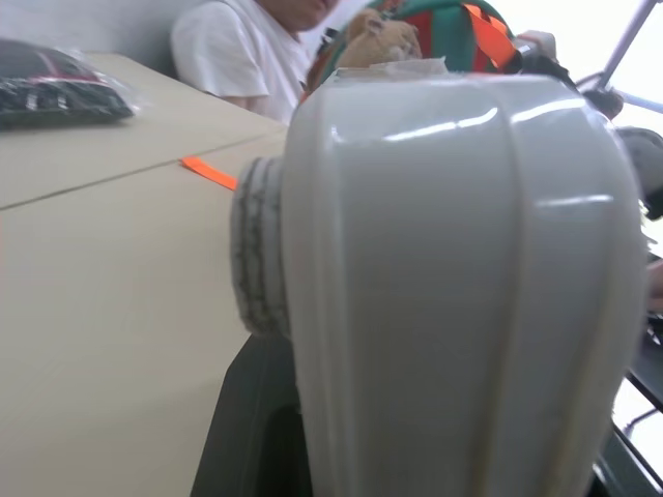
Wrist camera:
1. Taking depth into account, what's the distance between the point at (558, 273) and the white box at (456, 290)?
approx. 14mm
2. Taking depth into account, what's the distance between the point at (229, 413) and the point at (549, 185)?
approx. 56mm
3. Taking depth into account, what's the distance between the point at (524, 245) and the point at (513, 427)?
approx. 26mm
